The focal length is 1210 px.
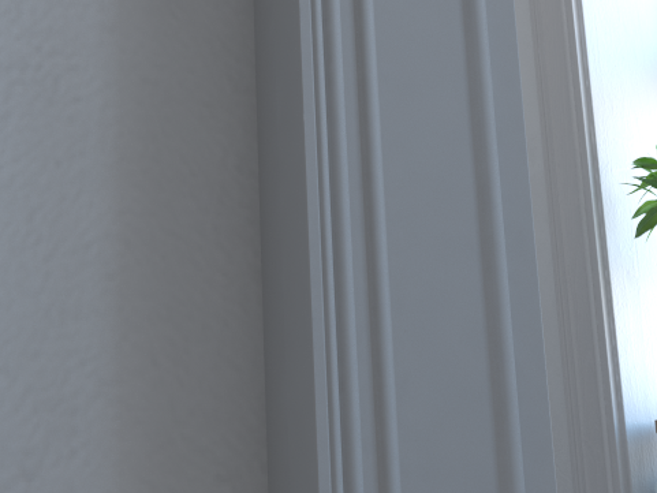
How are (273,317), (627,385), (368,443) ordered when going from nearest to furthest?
(368,443) < (273,317) < (627,385)

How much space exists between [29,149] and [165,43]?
77 millimetres

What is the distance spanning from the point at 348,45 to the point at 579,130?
2.72 meters

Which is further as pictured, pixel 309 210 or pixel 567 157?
pixel 567 157

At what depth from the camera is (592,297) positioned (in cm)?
306

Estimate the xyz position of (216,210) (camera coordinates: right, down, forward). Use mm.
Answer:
(-46, -15, 501)

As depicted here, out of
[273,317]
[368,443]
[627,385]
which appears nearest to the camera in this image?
[368,443]

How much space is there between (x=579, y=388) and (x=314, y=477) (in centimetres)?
274

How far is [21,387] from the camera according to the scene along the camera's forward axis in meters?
0.46

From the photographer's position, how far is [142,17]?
503 mm

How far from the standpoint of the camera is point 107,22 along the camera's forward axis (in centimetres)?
50

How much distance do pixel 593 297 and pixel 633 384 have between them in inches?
8.9

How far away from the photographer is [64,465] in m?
0.46

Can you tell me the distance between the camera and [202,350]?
1.60ft

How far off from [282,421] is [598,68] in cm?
281

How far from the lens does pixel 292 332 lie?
1.54ft

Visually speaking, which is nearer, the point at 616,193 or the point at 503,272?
the point at 503,272

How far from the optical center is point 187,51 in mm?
509

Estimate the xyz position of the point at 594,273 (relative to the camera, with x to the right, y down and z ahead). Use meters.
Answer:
(0.65, 0.06, 3.06)

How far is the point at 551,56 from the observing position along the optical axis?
325 cm

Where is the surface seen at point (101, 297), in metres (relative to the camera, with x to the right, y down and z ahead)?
(-0.09, 0.02, 0.47)

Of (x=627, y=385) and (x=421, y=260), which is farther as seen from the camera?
(x=627, y=385)

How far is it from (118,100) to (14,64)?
0.04 meters
